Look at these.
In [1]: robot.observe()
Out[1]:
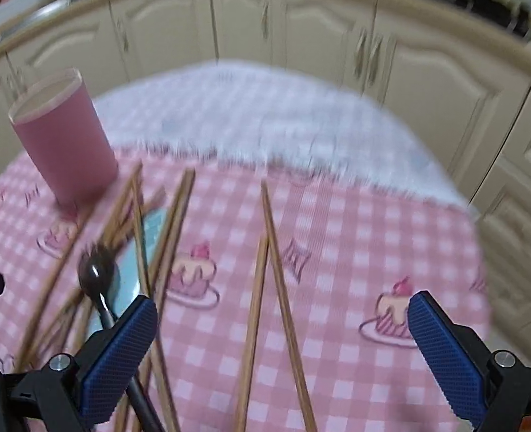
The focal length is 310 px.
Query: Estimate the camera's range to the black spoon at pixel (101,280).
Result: about 7.8 inches
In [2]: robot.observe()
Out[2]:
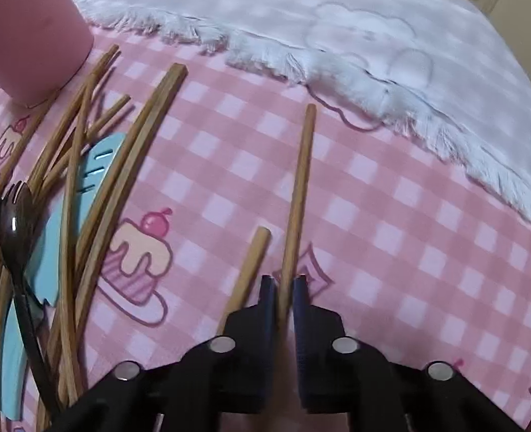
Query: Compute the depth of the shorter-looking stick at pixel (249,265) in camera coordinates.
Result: about 5.1 inches
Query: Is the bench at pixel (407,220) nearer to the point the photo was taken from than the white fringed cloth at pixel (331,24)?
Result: yes
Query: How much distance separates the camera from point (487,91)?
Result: about 5.6 inches
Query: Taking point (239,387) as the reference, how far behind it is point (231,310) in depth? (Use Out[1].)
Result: about 1.3 inches
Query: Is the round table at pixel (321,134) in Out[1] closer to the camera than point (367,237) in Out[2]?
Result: no
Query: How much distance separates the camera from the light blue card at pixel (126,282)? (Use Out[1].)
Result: about 8.4 inches
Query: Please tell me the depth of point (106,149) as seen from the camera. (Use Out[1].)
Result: about 10.7 inches
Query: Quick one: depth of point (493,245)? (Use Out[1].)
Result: about 26.2 inches
